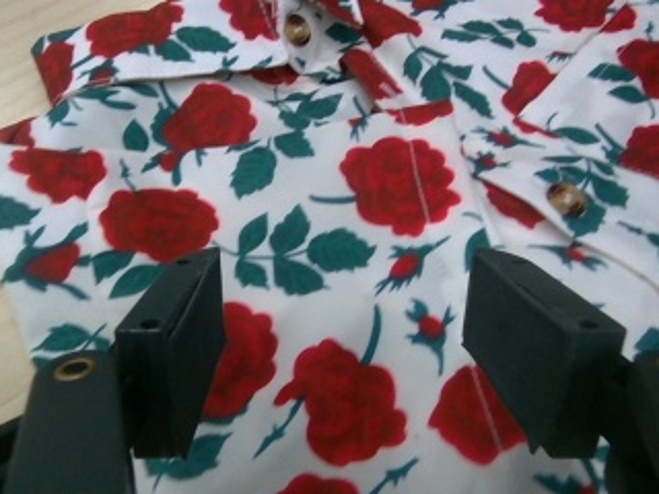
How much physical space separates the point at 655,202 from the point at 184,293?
5.82 inches

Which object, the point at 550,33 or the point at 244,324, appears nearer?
the point at 244,324

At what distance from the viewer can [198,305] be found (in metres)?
0.081

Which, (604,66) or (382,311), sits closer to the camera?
(382,311)

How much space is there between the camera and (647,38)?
18.9 cm

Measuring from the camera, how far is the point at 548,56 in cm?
18.6

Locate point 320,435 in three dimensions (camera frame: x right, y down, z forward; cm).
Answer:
(-0.2, 4.6, 10.9)

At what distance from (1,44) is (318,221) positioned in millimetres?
185

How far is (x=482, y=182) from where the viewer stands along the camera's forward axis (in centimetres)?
15.0

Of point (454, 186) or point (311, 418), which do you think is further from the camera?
point (454, 186)

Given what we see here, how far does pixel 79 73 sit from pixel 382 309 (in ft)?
0.455

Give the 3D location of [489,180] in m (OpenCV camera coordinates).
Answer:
(0.052, -0.022, 0.148)

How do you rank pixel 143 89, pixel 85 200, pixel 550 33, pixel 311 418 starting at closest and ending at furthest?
pixel 311 418
pixel 85 200
pixel 143 89
pixel 550 33

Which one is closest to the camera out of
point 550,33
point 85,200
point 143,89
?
point 85,200

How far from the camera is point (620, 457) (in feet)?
0.209

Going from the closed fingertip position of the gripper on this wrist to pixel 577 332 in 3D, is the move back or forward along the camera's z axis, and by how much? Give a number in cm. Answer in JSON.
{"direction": "back", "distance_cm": 4.7}

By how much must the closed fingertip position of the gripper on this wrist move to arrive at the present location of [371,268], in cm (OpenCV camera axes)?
(0.8, -0.1, 2.1)

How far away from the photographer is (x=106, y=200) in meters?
0.137

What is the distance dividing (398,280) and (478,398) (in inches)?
1.49

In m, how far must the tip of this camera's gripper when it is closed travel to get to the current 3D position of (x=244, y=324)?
0.033

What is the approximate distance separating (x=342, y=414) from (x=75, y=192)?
0.104 m

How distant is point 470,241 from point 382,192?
0.032 meters

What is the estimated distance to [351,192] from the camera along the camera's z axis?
0.486ft

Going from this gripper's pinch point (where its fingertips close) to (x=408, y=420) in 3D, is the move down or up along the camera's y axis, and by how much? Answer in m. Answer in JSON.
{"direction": "down", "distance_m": 0.036}

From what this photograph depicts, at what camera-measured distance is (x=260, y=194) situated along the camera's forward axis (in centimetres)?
14.6

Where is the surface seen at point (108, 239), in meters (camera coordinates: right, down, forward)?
(-0.067, -0.002, 0.131)

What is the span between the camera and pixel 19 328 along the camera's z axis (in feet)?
0.389
